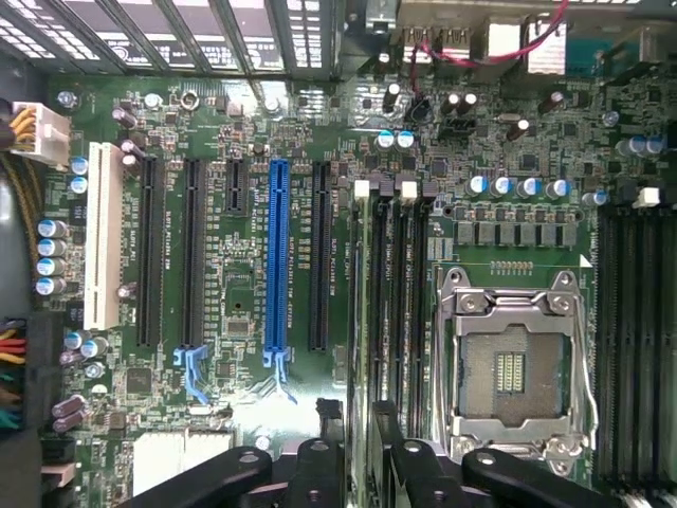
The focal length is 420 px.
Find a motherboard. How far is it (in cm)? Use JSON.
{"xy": [358, 242], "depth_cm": 20.7}
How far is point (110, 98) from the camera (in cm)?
20.5
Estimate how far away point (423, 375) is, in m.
0.207
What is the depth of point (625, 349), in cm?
20.8
